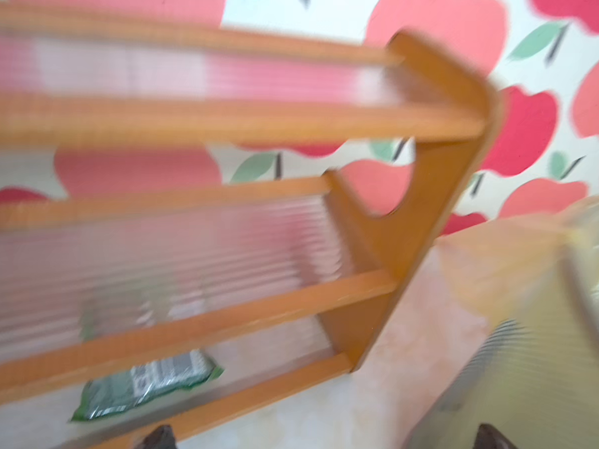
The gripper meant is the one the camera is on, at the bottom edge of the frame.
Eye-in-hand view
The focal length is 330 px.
What's the along-axis gap between the gripper tips and the green packet at (x=111, y=395)?
=> 0.142m
Tell me which way, left or right, the TCP should go for the green packet at (x=111, y=395).
=> Left
